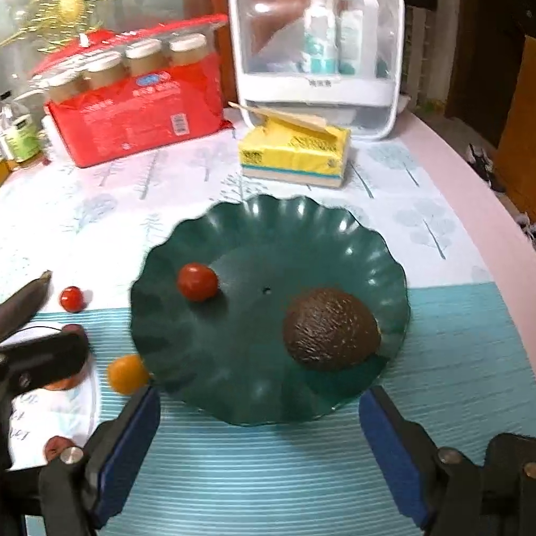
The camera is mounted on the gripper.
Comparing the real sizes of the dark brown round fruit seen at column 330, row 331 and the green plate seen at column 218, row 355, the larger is the green plate.
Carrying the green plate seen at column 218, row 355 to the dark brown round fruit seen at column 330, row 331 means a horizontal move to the right in the frame.
